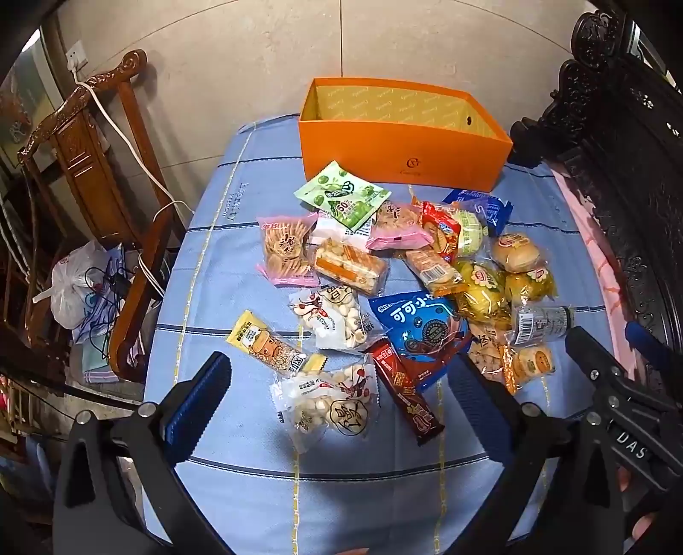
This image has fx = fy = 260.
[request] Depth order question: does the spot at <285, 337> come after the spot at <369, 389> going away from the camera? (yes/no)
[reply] Yes
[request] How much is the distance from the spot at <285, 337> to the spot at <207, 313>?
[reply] 0.112 meters
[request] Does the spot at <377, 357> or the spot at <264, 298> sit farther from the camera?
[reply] The spot at <264, 298>
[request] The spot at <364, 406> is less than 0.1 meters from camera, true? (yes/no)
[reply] No
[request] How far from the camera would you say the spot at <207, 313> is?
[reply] 0.309 meters
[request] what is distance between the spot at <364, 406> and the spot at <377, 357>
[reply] 0.059 meters
